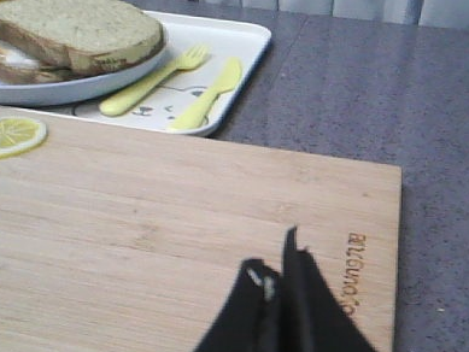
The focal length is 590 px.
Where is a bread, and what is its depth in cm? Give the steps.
Location: (76, 29)
Opposite edges: (2, 1), (150, 57)
Apparent size = sqrt((150 - 2)**2 + (57 - 1)**2) = 158 px
True size ~ 14.3 cm
Depth = focal length * true size / apparent size = 590 * 14.3 / 158 = 53.4 cm
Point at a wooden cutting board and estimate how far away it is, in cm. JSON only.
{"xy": [58, 274], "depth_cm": 31.5}
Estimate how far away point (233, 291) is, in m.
0.098
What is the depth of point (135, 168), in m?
0.404
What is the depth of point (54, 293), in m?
0.303
